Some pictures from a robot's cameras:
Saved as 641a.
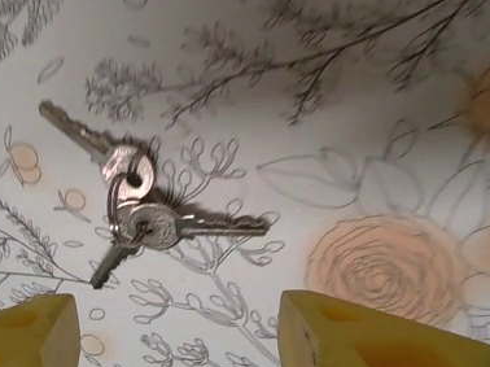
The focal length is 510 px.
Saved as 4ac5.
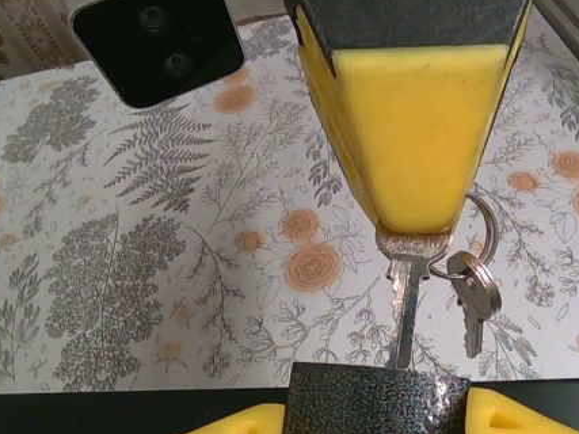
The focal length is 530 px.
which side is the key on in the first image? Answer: left
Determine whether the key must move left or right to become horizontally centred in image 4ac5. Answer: left
